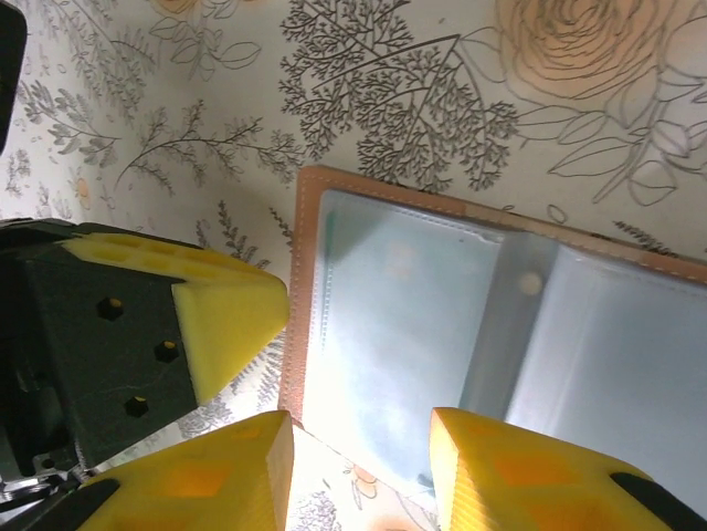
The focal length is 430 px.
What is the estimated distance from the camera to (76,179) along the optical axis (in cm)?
24.4

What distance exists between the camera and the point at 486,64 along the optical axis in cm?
10.9

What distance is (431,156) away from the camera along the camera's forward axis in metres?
0.123

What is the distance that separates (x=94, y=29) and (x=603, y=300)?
237 millimetres

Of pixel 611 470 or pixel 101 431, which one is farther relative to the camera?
pixel 101 431

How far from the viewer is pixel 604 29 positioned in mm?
94

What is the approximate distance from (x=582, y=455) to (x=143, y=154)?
0.683ft

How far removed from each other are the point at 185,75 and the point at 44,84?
0.414ft

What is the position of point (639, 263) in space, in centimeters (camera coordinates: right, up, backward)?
(6.6, 0.0, -10.0)

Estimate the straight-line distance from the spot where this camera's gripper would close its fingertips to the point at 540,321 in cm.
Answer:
5.4

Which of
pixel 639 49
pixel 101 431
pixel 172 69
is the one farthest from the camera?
pixel 172 69

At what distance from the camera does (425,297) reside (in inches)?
5.25

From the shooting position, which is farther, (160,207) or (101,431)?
(160,207)

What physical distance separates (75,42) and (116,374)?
18.6cm

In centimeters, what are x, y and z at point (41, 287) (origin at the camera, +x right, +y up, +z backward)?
(-7.4, -0.5, -10.0)

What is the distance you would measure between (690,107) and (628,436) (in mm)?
77

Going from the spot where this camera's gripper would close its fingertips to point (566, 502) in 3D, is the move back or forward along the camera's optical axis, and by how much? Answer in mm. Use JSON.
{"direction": "back", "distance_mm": 35}

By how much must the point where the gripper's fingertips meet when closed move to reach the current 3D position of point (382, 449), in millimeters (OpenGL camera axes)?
(8, -33, -67)

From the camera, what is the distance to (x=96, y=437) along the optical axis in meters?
0.112

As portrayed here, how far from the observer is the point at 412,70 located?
120 mm

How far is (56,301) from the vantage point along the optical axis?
102 millimetres

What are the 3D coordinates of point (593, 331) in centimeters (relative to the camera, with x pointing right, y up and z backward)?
(5.7, -1.6, -10.4)

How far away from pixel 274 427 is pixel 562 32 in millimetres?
106

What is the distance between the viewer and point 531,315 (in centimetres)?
11.3

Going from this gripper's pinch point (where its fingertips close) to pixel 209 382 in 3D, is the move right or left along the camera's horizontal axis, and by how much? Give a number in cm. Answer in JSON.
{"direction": "left", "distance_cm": 4.2}

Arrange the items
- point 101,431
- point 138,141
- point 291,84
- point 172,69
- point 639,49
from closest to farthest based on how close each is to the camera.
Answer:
1. point 639,49
2. point 101,431
3. point 291,84
4. point 172,69
5. point 138,141
